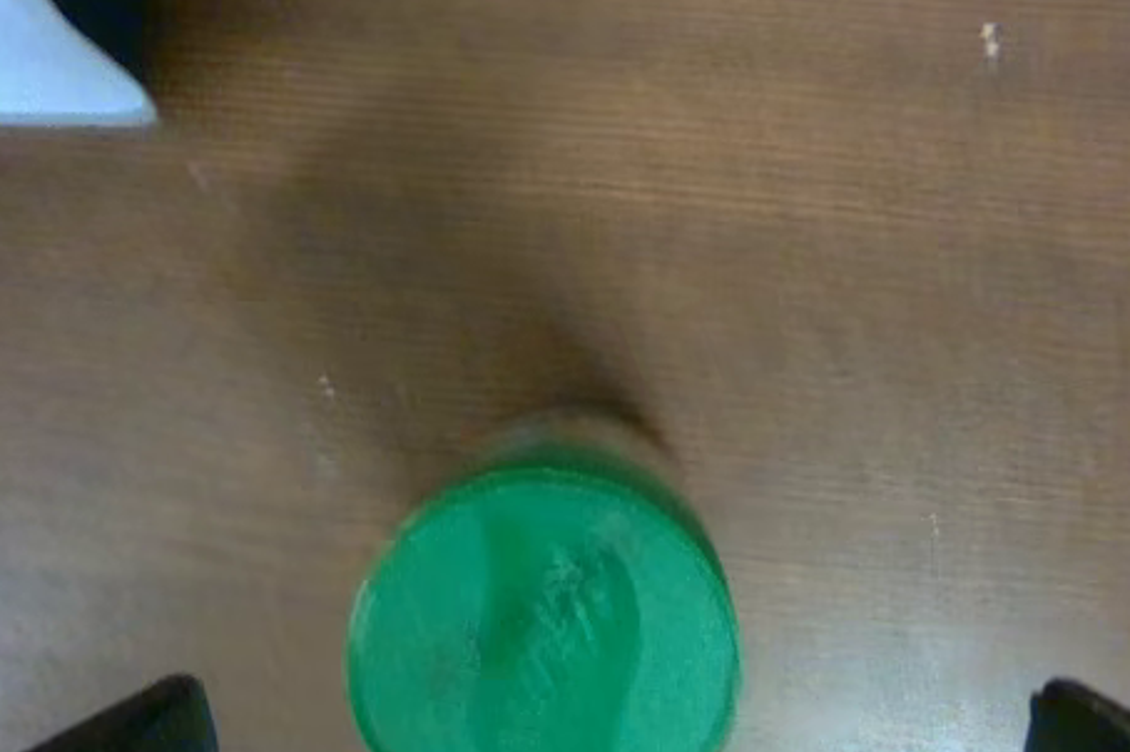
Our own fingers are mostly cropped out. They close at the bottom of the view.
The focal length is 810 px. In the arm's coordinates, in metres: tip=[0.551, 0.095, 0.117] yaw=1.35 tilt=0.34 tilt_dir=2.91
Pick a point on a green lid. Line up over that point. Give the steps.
Green lid: pixel (546, 621)
Spot straight below the gripper: (611, 633)
Gap right in the image ≈ -0.011 m
Gap up in the image ≈ 0.002 m
Image right, in the arm's axes = (cos(yaw), sin(yaw)) = (cos(1.35), sin(1.35)) = (0.219, 0.976)
Image up, in the arm's axes = (-sin(yaw), cos(yaw)) = (-0.976, 0.219)
Move = gap right × image right + gap up × image up = -0.011 × (0.219, 0.976) + 0.002 × (-0.976, 0.219) = (-0.004, -0.010) m
New position = tip + move = (0.551, 0.095) + (-0.004, -0.010) = (0.547, 0.085) m
Distance to move = √((-0.004)² + (-0.010)²) = 0.011 m
Lined up already (within 0.02 m)? 0.011 < 0.02, so yes
